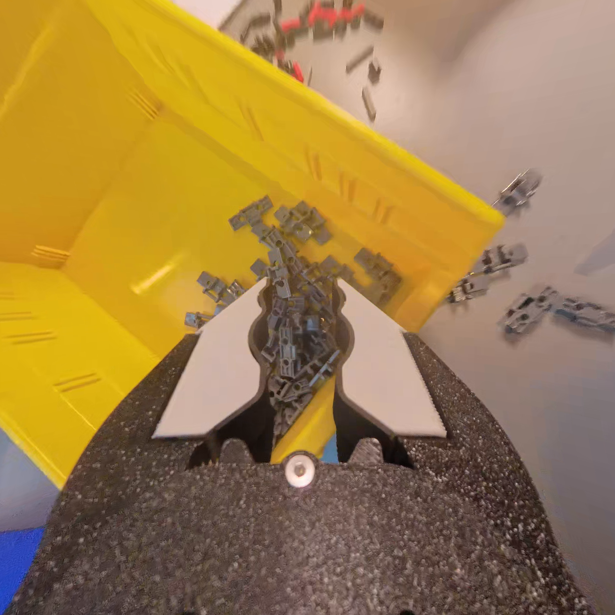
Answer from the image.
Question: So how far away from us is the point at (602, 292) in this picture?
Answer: Around 17.4 cm.

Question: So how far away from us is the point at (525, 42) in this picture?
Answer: The camera is 18.3 cm from the point at (525, 42).

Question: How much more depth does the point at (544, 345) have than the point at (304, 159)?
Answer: It's 3.3 cm farther away.

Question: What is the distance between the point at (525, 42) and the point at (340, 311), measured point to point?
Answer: My estimate is 24.8 cm.

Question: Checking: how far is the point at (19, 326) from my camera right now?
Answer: Around 17.6 cm.

